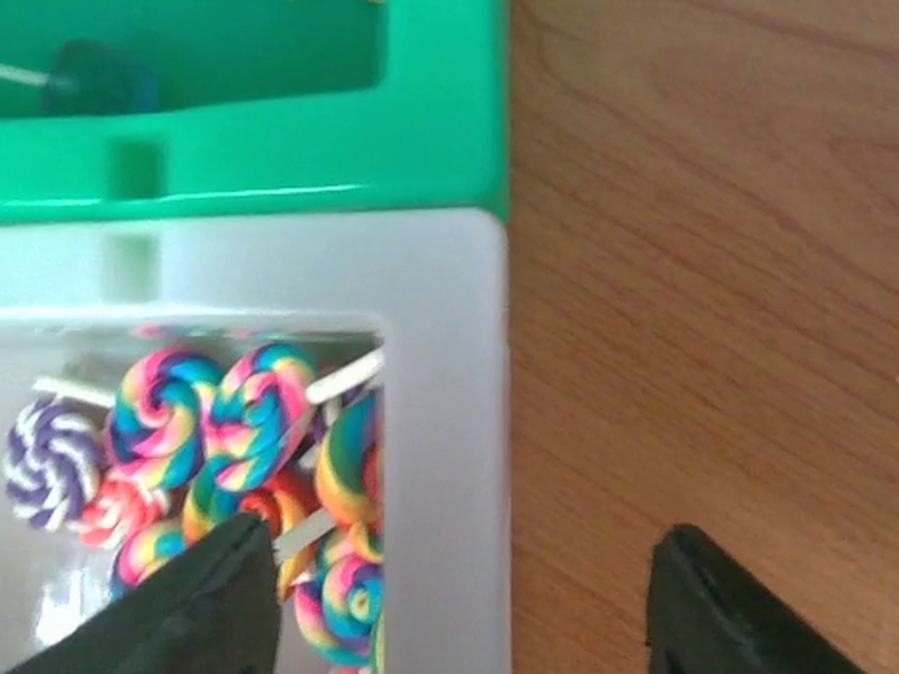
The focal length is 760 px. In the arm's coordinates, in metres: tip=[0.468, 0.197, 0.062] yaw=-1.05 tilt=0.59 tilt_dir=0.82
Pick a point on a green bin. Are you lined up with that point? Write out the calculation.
Green bin: at (231, 144)
Going straight down, the gripper lands at: (470, 562)
Gap right in the image ≈ -0.017 m
Gap up in the image ≈ 0.044 m
Image right, in the arm's axes = (cos(yaw), sin(yaw)) = (cos(-1.05), sin(-1.05)) = (0.498, -0.867)
Image up, in the arm's axes = (-sin(yaw), cos(yaw)) = (0.867, 0.498)
Move = gap right × image right + gap up × image up = -0.017 × (0.498, -0.867) + 0.044 × (0.867, 0.498) = (0.030, 0.037) m
Goal = tip + move = (0.468, 0.197) + (0.030, 0.037) = (0.498, 0.234) m
Length of the move = √(0.030² + 0.037²) = 0.048 m
Lined up (within 0.02 m)? 0.048 ≥ 0.02, so no
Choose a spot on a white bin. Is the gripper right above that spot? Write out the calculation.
White bin: at (442, 279)
Going straight down, the gripper lands at: (470, 562)
Gap right in the image ≈ 0.004 m
Gap up in the image ≈ 0.031 m
Image right, in the arm's axes = (cos(yaw), sin(yaw)) = (cos(-1.05), sin(-1.05)) = (0.498, -0.867)
Image up, in the arm's axes = (-sin(yaw), cos(yaw)) = (0.867, 0.498)
Move = gap right × image right + gap up × image up = 0.004 × (0.498, -0.867) + 0.031 × (0.867, 0.498) = (0.029, 0.012) m
Goal = tip + move = (0.468, 0.197) + (0.029, 0.012) = (0.497, 0.209) m
Length of the move = √(0.029² + 0.012²) = 0.031 m
Lined up (within 0.02 m)? 0.031 ≥ 0.02, so no
